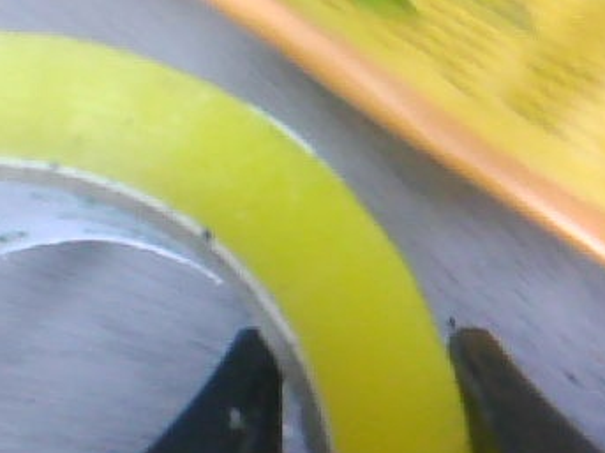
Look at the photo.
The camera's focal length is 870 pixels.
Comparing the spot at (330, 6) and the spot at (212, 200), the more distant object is the spot at (330, 6).
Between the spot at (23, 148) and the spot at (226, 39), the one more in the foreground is the spot at (23, 148).
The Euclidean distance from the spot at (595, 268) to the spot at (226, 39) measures 0.131 m.
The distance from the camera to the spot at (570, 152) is 0.224 m.
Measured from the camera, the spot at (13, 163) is 0.101 m away.
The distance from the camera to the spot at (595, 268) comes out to 0.242 m.
